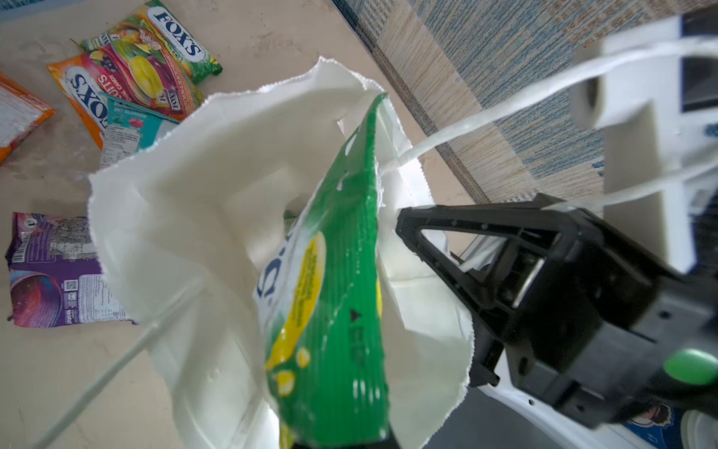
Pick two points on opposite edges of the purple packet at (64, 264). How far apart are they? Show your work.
Physical size ≈ 12.2 cm
Opposite edges: (60, 216), (70, 324)
Size in the image = √((70 - 60)² + (324 - 216)²) = 108 px
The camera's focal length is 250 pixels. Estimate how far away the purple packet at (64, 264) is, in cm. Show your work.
Depth = focal length × physical size / size in the image = 250 × 12.2 / 108 = 28.2 cm
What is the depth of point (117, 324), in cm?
32.4
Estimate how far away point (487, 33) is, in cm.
39.6
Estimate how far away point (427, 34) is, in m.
0.469
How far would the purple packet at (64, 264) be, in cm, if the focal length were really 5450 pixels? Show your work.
Depth = focal length × physical size / size in the image = 5450 × 12.2 / 108 = 615.6 cm
